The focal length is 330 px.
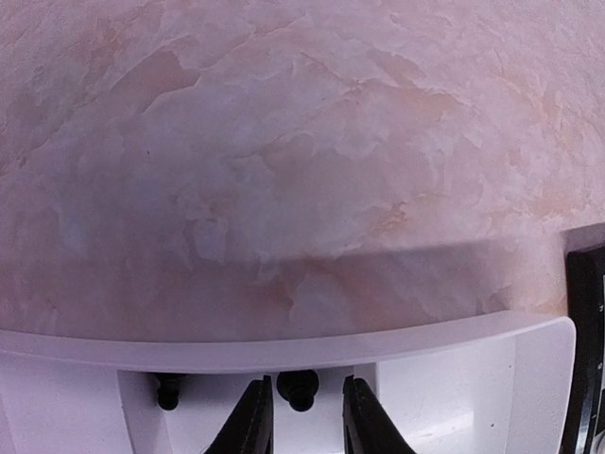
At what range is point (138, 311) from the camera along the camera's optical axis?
0.394 ft

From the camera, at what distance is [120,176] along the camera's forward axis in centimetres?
12.5

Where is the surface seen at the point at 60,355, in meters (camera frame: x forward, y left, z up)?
(0.101, 0.096, -0.051)

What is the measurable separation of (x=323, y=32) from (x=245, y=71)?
4.3cm

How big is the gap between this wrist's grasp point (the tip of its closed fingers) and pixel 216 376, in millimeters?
43

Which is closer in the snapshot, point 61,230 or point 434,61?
point 61,230

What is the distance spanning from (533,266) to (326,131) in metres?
0.117

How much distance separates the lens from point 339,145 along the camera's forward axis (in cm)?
13.3

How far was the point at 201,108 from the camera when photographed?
131mm

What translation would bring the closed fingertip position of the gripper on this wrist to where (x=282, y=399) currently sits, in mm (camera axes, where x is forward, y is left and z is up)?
(25, 10, -16)

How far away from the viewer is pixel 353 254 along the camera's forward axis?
129 millimetres

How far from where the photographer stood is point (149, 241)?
0.124 meters

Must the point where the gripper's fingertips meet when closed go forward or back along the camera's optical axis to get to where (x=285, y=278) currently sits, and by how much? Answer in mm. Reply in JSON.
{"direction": "forward", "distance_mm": 32}

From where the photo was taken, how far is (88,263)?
120mm

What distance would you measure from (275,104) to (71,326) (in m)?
0.131

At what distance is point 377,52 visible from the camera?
0.140m

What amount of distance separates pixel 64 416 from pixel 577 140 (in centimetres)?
30.7

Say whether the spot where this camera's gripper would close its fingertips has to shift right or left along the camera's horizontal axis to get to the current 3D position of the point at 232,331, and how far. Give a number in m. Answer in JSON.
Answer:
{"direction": "left", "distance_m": 0.029}

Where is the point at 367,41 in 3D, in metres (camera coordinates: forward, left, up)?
(0.141, -0.030, 0.089)

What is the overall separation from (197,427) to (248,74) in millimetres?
151

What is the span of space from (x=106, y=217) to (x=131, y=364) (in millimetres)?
62

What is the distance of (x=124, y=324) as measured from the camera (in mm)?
119

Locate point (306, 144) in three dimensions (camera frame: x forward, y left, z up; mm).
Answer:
(132, -1, 34)
